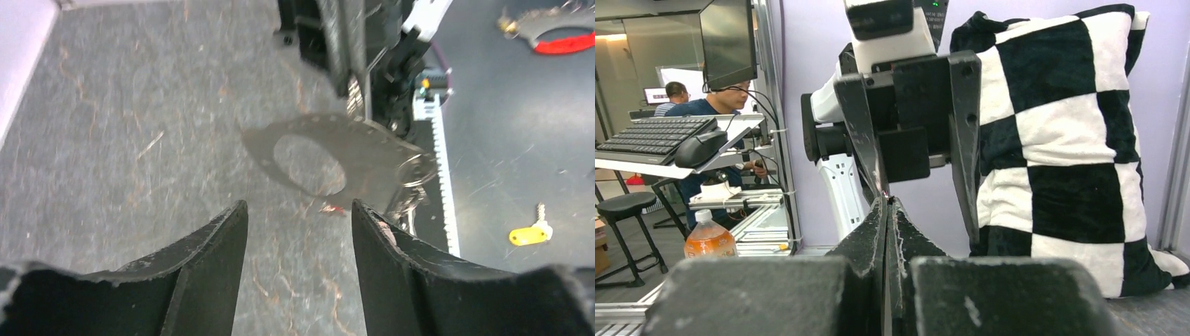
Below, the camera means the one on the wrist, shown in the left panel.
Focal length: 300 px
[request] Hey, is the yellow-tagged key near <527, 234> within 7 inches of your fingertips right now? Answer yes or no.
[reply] No.
